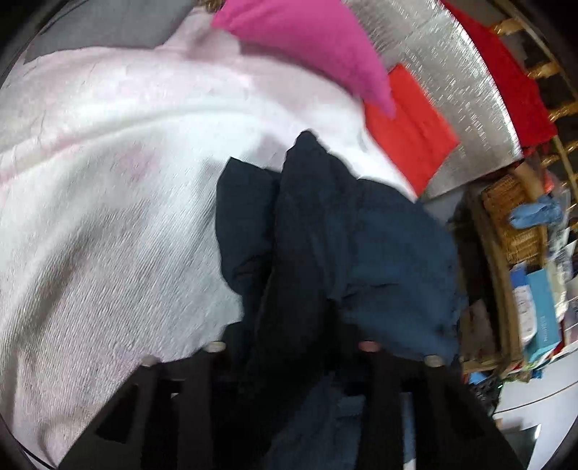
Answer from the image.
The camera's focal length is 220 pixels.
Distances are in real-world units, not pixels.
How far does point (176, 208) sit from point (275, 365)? 121 mm
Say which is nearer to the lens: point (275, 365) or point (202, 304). point (275, 365)
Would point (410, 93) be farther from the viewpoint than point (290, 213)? yes
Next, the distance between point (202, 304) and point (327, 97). 397 mm
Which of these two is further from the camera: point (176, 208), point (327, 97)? point (327, 97)
